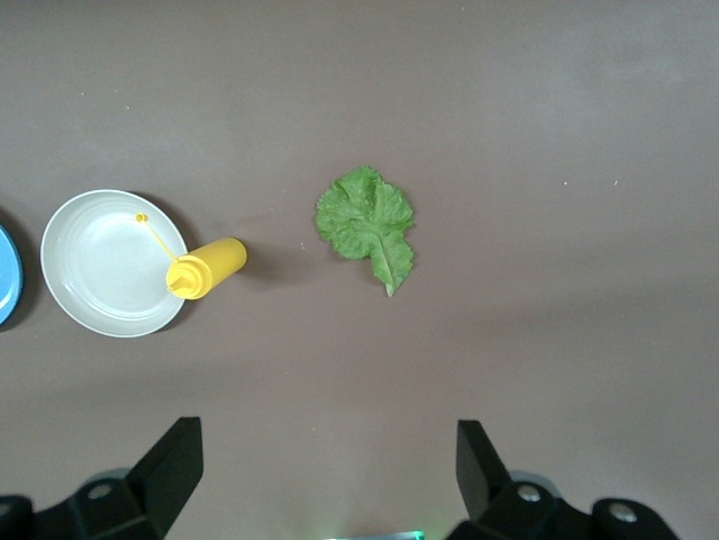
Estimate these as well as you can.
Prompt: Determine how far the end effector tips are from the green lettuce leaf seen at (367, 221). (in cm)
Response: About 41.5cm.

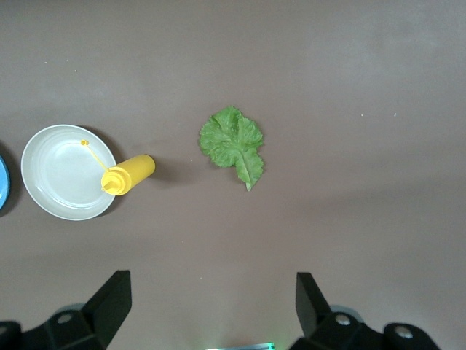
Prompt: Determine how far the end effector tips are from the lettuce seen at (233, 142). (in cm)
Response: About 41.3cm.

